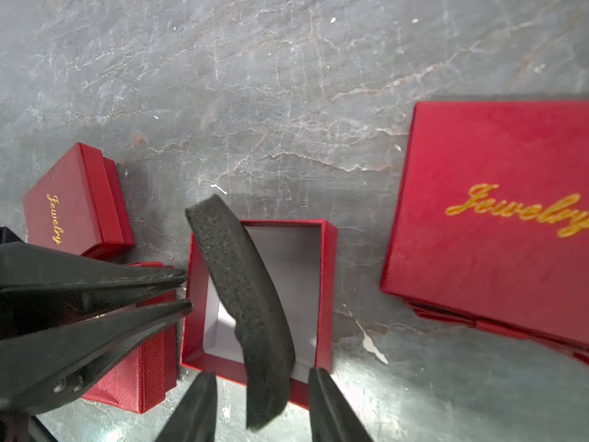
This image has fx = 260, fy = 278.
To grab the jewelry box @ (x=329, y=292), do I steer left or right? right
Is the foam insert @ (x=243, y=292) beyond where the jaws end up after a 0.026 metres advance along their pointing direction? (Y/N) N
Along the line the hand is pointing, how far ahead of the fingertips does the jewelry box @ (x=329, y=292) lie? about 0.048 metres
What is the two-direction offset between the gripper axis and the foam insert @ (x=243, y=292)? left by 0.007 metres; up by 0.029 metres
